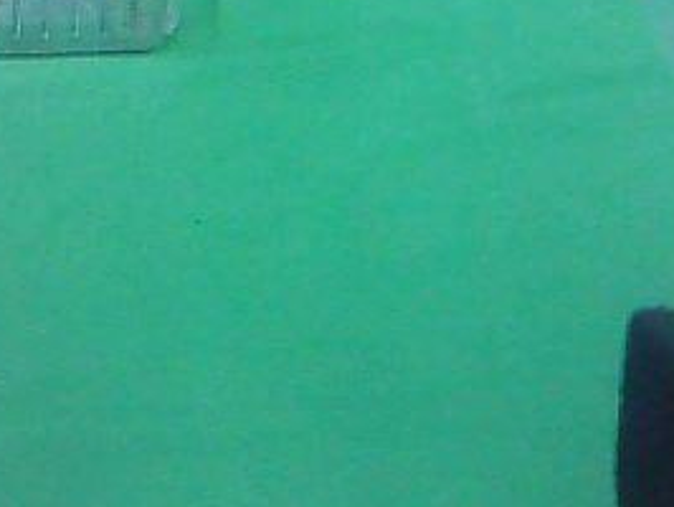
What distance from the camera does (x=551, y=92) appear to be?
1.491 ft

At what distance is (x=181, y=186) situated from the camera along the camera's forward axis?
0.420 metres

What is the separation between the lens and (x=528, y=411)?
0.388 metres

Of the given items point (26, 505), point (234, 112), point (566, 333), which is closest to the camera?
point (26, 505)

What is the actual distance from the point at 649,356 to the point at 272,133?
1.069ft

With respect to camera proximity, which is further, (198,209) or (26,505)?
(198,209)

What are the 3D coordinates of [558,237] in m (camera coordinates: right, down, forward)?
(0.072, -0.006, 0.422)

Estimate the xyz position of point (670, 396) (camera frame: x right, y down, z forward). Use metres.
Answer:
(0.028, 0.012, 0.113)

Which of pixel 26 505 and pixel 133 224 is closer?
pixel 26 505

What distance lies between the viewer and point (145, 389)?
380 mm

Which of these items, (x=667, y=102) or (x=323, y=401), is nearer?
(x=323, y=401)

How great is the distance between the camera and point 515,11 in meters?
0.475

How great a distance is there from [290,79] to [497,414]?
13.9 cm

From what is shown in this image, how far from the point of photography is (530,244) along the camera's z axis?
419 mm

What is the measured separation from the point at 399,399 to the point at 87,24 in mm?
172

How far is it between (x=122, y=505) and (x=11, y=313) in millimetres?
70

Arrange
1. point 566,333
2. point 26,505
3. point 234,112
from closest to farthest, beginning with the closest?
point 26,505 < point 566,333 < point 234,112

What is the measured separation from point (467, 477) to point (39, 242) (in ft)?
0.491

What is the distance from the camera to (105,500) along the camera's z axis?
36.2 cm

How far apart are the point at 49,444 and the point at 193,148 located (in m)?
0.113

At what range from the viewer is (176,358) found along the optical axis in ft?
1.266

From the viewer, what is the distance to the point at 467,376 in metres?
0.392

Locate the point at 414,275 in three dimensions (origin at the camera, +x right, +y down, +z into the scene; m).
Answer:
(0.024, 0.006, 0.410)
